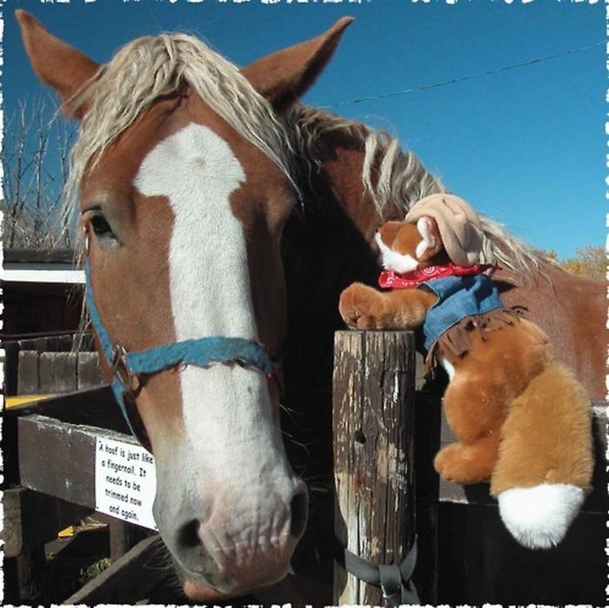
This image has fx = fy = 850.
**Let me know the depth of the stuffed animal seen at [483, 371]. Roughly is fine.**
Its depth is about 94 cm.

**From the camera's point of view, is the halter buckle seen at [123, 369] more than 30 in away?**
Yes.

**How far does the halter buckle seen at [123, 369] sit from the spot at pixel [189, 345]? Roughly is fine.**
The distance is about 14 cm.

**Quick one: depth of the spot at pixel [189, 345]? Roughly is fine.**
It's 95 cm away.

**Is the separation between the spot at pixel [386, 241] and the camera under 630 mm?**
No.

